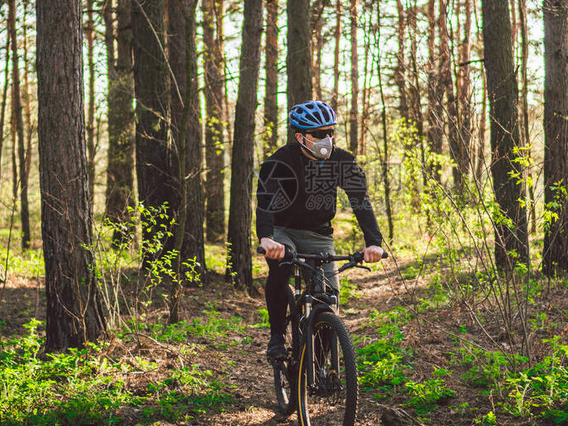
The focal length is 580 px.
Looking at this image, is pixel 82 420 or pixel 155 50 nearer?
pixel 82 420

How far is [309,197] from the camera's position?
447 cm

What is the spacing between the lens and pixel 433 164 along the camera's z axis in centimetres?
1238

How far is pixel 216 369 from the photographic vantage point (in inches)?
239

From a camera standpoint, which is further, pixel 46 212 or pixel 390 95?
pixel 390 95

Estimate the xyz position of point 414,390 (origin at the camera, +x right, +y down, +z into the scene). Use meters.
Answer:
(1.07, 1.45, 4.77)

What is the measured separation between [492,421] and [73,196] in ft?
14.2

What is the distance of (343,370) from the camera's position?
12.9 feet

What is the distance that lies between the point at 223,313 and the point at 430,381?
4708 millimetres

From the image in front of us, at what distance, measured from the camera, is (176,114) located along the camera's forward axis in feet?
34.4

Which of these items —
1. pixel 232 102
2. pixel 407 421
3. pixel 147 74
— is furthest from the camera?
pixel 232 102

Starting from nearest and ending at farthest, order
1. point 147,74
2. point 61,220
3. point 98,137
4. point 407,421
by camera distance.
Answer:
point 407,421, point 61,220, point 147,74, point 98,137

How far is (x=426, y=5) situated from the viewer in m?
19.7

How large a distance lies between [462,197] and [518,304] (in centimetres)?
198

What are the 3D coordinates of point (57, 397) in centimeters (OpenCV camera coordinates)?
(-176, 143, 477)

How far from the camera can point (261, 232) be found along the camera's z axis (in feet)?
14.2

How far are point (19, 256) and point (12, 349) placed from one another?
29.3 ft

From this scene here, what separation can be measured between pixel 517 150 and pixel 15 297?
25.9 feet

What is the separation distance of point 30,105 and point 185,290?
1610 centimetres

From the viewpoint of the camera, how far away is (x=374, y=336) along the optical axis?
23.9 feet

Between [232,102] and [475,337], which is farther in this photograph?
[232,102]

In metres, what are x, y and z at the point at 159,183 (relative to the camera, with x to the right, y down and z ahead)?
(-2.08, -0.50, 9.97)

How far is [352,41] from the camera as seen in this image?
1832 centimetres
